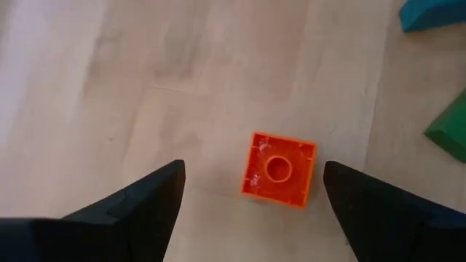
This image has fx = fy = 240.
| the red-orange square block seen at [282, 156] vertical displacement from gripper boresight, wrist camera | up 0.5 cm |
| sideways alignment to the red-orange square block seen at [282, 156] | right 1.3 cm |
